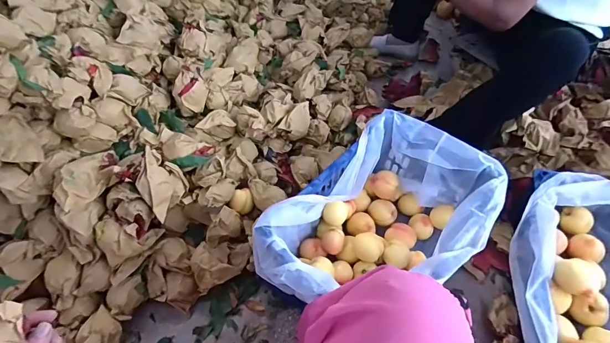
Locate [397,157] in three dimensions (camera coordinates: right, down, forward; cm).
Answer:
(23.5, -3.5, 88.5)

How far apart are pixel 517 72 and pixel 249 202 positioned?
0.707 m

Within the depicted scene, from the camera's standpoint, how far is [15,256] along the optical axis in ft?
2.458

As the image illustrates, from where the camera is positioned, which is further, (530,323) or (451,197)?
(451,197)

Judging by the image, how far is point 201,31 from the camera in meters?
0.973

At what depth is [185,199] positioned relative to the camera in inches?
32.21

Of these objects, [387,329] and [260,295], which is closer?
[387,329]

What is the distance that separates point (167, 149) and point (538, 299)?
0.876 metres

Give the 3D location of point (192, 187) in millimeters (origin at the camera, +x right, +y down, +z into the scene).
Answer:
(-275, 39, 850)

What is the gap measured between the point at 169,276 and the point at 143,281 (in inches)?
2.12

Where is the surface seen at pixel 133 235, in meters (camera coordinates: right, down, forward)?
(-0.359, 0.135, 0.725)

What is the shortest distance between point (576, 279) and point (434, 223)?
29.1cm

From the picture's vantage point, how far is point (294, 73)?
3.783ft

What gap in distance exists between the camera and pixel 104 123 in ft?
2.658

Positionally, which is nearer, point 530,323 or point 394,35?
point 530,323

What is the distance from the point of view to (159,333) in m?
0.774

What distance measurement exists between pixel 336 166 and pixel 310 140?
0.282 m

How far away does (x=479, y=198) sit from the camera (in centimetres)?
70.1

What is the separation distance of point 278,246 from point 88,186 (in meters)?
0.439

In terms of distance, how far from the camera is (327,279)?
60.8cm

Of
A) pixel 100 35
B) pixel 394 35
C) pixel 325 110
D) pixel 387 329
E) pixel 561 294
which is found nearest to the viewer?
pixel 387 329

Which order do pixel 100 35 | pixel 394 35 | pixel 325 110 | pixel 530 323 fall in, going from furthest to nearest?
pixel 394 35 > pixel 325 110 > pixel 100 35 > pixel 530 323

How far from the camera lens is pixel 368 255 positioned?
0.768 metres
